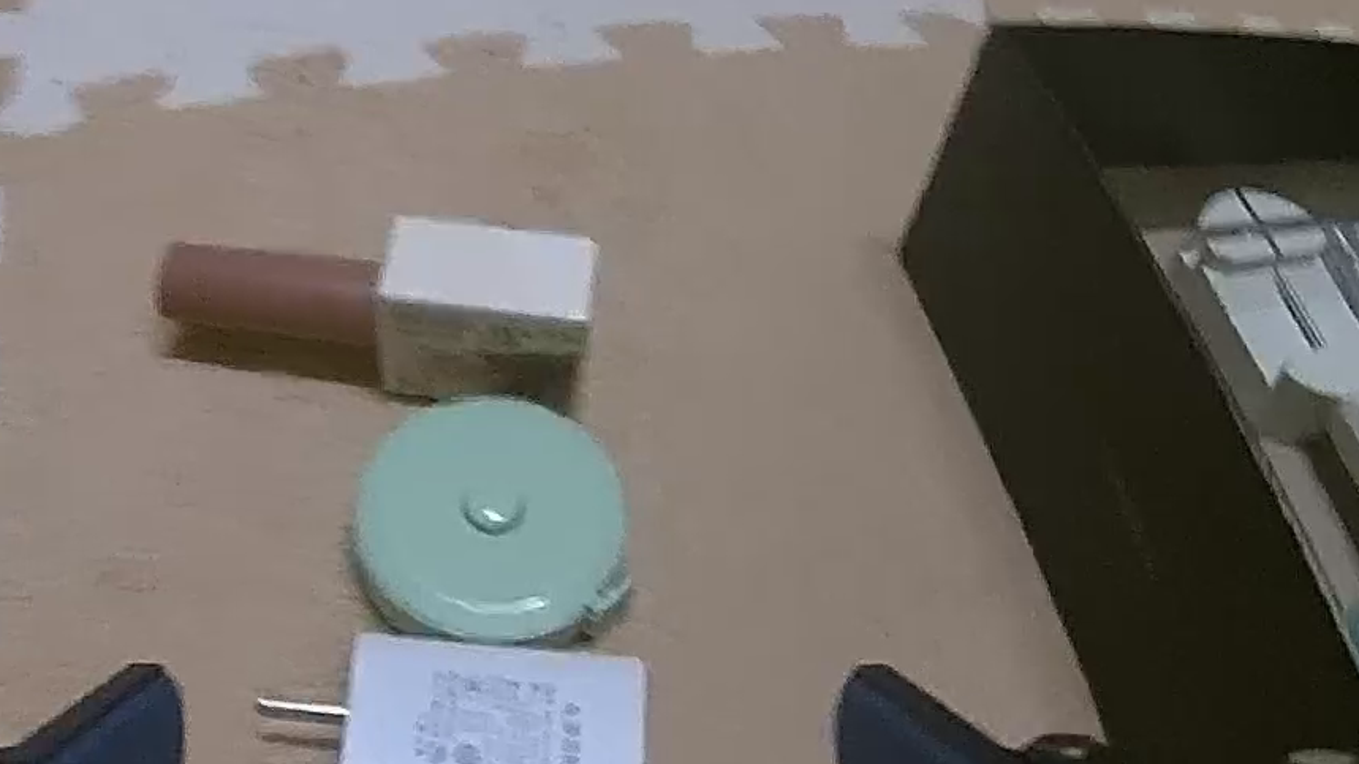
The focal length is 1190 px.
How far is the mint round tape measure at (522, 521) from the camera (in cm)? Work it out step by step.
True size ≈ 4.8 cm
Edge pixels: (353, 521), (625, 521)
Size in pixels = 625 − 353 = 272 px
Depth = focal length × true size / size in pixels = 1190 × 4.8 / 272 = 21.0 cm
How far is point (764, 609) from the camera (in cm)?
21.6
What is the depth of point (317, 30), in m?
0.303
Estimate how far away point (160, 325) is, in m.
0.245
